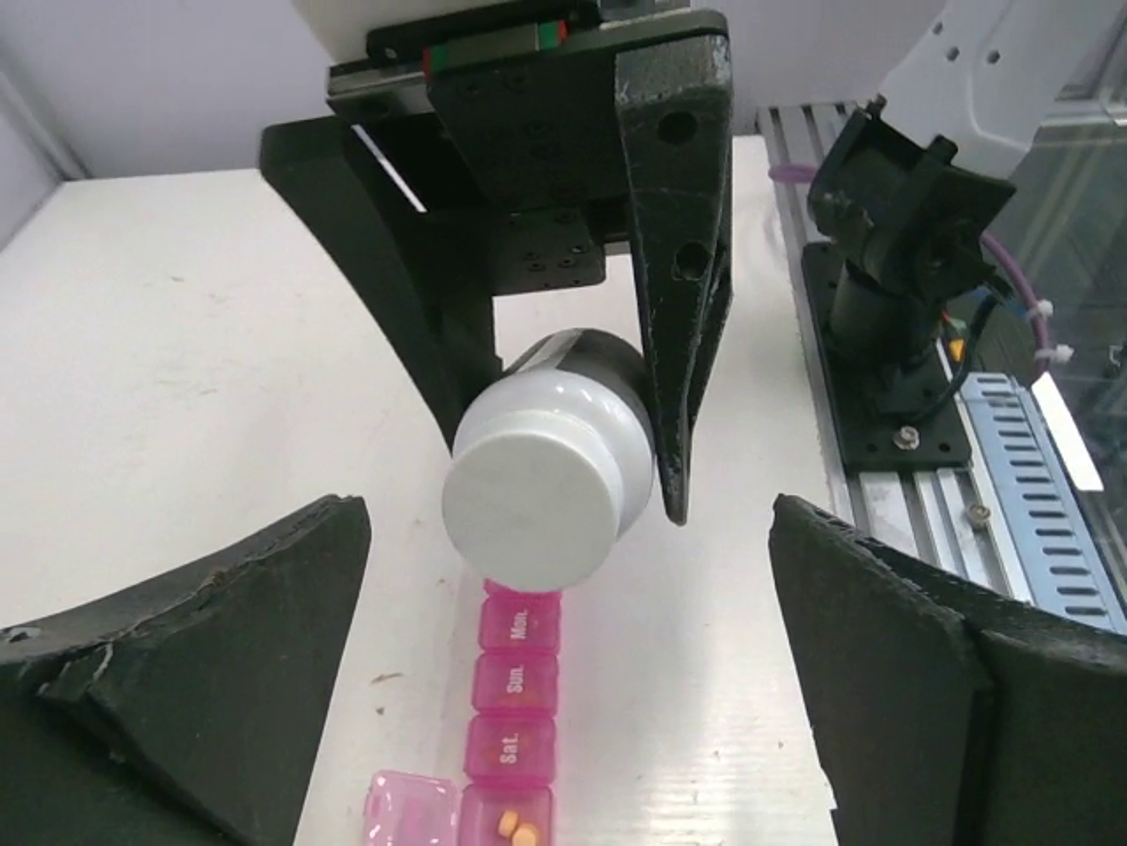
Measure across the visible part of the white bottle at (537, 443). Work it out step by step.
Real size ≈ 4.7 cm
Opposite edges: (479, 398), (634, 520)
Size in the image = √((634 − 479)² + (520 − 398)²) = 197 px
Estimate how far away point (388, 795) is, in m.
0.276
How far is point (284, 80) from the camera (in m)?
0.644
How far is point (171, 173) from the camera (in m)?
0.727
